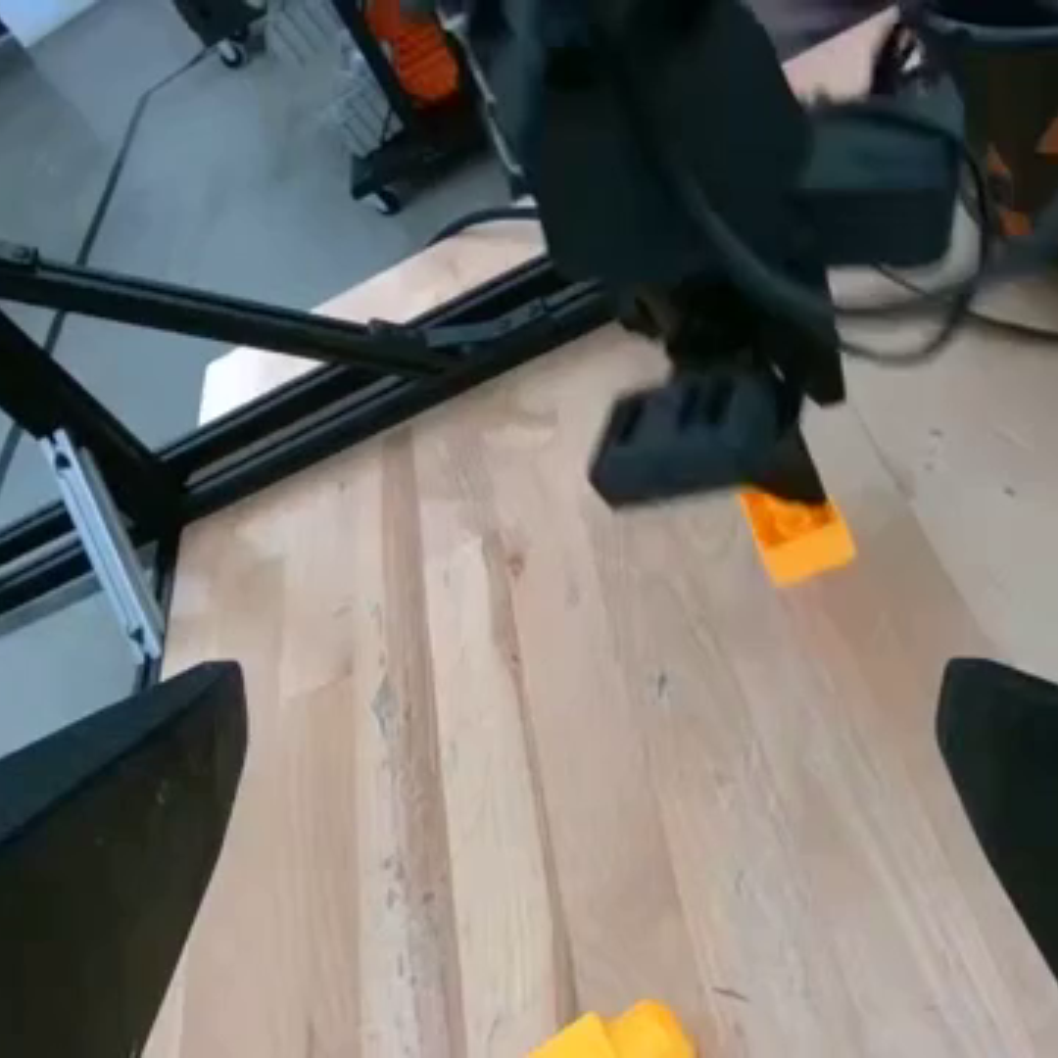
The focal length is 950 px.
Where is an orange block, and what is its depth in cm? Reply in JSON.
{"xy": [803, 542], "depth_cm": 35.4}
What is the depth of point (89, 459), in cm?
59.2
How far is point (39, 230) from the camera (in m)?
3.770
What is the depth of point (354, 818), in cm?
44.3
